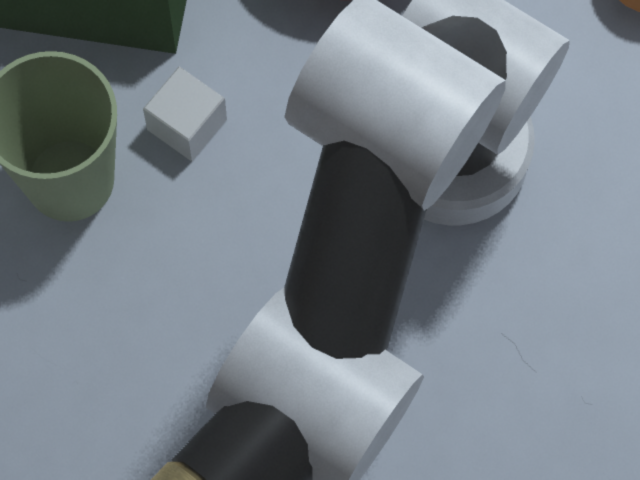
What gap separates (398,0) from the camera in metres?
1.123

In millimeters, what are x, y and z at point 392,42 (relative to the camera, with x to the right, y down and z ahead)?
(33, -90, 809)

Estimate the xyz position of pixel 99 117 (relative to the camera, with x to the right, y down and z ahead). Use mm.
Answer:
(-128, -71, 1038)

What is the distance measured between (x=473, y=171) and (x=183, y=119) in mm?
174

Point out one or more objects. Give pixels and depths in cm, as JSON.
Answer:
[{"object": "cup", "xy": [58, 133], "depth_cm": 107.4}]

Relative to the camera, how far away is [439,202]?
3.424 feet

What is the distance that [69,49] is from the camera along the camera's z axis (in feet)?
3.639

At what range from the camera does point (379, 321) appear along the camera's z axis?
827mm

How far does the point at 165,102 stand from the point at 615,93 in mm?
278

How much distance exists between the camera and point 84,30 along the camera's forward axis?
109.7cm

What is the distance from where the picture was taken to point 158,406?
1036 mm

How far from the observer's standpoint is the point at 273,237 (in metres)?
1.071

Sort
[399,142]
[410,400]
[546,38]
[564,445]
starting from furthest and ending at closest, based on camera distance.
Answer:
[564,445], [546,38], [410,400], [399,142]

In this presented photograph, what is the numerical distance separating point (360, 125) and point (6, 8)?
358mm

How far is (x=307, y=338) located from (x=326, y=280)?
0.028m

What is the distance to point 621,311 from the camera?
41.67 inches

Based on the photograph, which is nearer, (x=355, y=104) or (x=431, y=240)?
(x=355, y=104)
